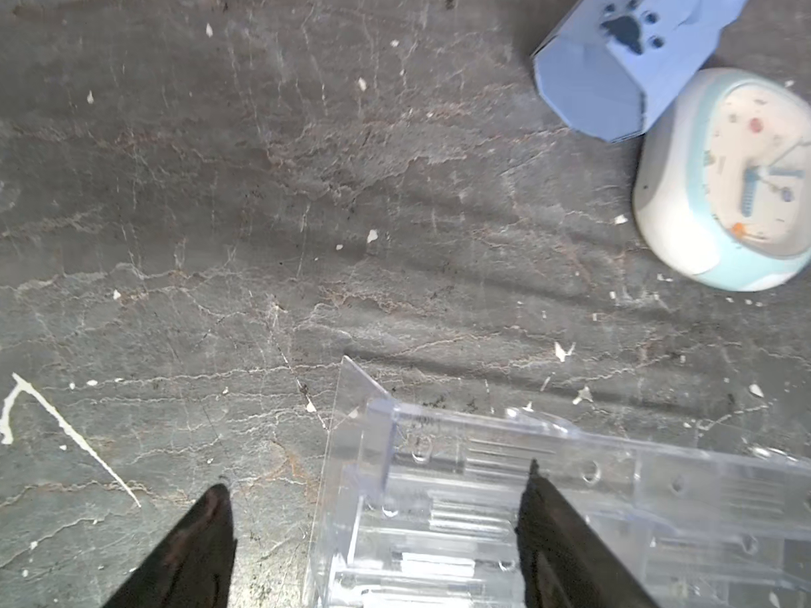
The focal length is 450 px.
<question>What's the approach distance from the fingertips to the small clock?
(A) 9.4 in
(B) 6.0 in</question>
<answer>(B) 6.0 in</answer>
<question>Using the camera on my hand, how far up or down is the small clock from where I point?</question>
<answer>Up 0.6 in.</answer>
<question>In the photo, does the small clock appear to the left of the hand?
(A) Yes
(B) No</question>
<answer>(B) No</answer>
